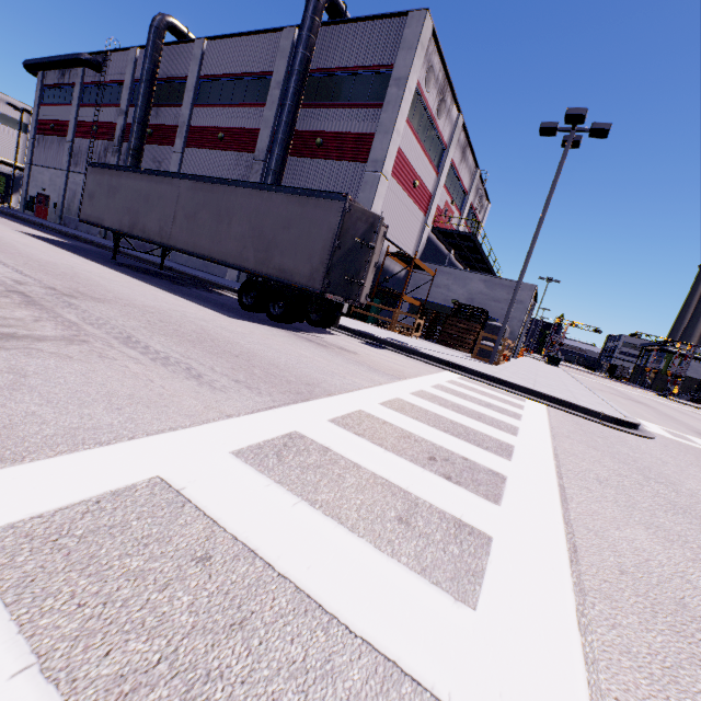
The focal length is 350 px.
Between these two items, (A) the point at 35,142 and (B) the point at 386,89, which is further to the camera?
(A) the point at 35,142

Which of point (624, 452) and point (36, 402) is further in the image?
point (624, 452)

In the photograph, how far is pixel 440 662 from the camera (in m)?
1.50

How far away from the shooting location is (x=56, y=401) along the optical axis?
2.67m

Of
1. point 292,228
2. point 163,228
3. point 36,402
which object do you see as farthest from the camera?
point 163,228

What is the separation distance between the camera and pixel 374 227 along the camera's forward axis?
401 inches

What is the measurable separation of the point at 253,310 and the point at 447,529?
32.5ft

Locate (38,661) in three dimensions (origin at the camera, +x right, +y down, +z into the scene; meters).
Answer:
(-0.99, 0.99, 1.12)

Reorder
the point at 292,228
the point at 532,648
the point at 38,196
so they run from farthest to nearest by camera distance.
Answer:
the point at 38,196 → the point at 292,228 → the point at 532,648

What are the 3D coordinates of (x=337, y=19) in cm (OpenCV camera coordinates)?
(-67, -1761, 1862)

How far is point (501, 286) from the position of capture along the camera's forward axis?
73.7 ft

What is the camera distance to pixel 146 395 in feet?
10.5

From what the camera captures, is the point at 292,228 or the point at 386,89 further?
the point at 386,89

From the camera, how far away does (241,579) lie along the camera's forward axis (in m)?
1.62

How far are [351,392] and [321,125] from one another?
19305 mm

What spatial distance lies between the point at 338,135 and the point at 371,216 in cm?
1182

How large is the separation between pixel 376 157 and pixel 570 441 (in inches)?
641

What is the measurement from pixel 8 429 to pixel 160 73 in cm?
3409

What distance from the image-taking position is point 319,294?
9914mm

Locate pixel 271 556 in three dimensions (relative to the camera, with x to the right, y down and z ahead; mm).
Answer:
(-407, 1058, 1797)

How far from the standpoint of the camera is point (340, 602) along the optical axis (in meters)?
1.65

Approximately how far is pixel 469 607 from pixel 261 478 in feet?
4.81

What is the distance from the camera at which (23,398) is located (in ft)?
8.49
